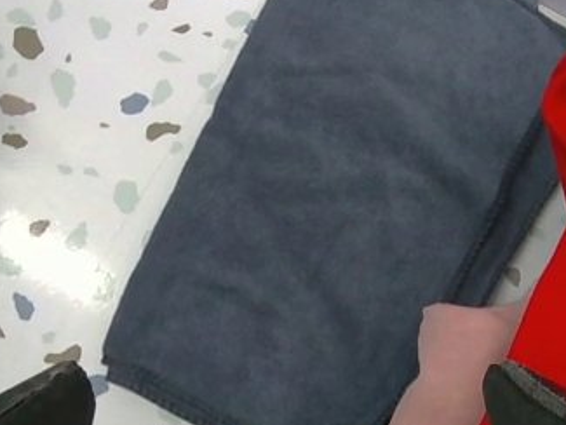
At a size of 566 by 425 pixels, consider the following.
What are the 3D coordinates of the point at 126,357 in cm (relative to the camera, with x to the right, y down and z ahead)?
(-7.9, 7.3, 33.9)

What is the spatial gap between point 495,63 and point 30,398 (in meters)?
0.347

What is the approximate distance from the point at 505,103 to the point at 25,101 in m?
0.269

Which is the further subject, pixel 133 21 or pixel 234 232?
pixel 133 21

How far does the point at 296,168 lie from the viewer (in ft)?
1.233

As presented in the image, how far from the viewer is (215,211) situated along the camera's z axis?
1.205 feet

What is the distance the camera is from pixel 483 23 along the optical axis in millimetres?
406

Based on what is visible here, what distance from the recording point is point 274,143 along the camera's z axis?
37.9 cm

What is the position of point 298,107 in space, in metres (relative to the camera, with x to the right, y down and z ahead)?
(0.009, -0.057, 0.386)

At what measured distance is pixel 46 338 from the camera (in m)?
0.356

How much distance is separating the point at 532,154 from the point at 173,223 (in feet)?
0.663

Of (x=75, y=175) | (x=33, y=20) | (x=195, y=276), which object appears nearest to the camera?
(x=195, y=276)

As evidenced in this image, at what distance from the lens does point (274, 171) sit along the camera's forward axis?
37.5cm

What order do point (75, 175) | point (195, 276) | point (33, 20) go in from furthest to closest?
1. point (33, 20)
2. point (75, 175)
3. point (195, 276)

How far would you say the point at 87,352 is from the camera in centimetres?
35.5

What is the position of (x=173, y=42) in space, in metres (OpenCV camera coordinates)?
(-0.063, -0.096, 0.406)

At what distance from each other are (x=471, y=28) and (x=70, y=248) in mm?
257

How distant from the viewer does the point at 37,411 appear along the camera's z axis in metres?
0.118

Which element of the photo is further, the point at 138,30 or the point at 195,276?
the point at 138,30

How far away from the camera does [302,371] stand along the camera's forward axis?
0.346m

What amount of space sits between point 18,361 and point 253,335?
0.406 feet

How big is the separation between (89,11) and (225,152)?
120 mm

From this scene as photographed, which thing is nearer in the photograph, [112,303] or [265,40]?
[112,303]
